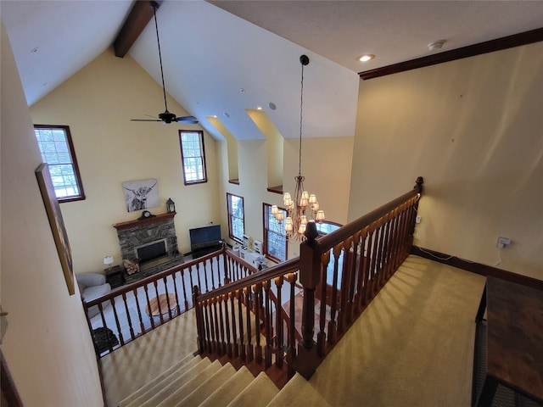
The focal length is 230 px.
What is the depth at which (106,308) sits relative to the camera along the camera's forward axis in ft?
18.3

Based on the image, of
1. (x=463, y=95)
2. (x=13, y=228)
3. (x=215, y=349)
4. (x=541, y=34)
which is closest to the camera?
(x=13, y=228)

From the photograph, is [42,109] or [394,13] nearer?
[394,13]

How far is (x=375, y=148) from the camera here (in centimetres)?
295

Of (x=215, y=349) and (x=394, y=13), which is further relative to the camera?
(x=215, y=349)

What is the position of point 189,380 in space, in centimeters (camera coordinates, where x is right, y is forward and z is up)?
(-85, 239, -184)

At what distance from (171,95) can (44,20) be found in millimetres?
4926

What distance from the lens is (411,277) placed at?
250 cm

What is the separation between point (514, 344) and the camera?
3.77 ft

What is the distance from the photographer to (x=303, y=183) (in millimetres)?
5766

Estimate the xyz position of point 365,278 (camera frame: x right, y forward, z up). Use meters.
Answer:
(0.81, 2.00, -0.65)

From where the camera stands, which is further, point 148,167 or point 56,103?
point 148,167

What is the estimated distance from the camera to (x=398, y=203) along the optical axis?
2186mm

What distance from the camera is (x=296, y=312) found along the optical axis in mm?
5195

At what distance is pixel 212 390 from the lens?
208cm

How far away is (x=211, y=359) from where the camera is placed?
109 inches

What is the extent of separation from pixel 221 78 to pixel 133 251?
5553mm

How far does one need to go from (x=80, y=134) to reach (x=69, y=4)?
4.28 m

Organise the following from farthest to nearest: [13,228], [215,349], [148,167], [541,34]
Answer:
1. [148,167]
2. [215,349]
3. [541,34]
4. [13,228]

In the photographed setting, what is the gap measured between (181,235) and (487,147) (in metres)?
8.02

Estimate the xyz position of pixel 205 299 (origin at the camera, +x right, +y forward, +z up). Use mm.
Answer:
(-759, 2664, -1112)

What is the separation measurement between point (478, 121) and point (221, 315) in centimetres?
327

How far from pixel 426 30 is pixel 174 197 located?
7.52m
